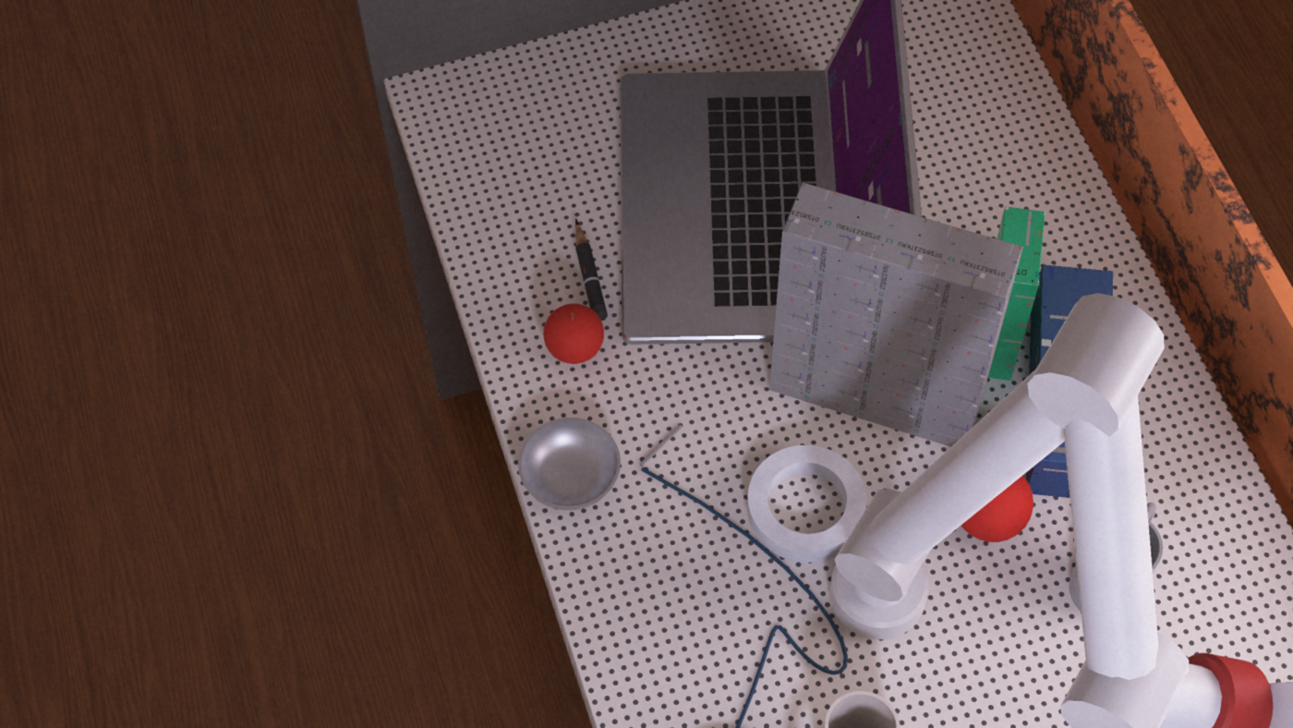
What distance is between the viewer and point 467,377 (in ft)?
9.290

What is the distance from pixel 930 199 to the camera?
214.6 cm

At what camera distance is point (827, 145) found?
2.167 meters

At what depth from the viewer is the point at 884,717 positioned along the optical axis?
1.803 metres

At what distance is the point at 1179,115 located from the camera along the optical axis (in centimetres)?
203.0

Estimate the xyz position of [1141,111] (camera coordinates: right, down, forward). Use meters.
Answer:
(0.510, -0.260, 2.102)

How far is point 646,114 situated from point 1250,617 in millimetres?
809

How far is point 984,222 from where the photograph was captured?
2131mm

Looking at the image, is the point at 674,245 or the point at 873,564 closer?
the point at 873,564

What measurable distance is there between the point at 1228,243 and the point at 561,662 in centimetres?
108.4

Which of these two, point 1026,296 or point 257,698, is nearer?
point 1026,296

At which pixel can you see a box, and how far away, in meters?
(888, 314), 1.837 meters

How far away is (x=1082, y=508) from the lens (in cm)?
143.6

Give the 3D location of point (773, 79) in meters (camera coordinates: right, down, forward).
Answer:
(0.138, -0.308, 2.211)

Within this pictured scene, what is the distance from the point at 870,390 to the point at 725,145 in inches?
13.99

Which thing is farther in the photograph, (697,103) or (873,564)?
(697,103)

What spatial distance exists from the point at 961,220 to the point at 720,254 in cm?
25.8

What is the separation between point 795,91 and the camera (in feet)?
7.229
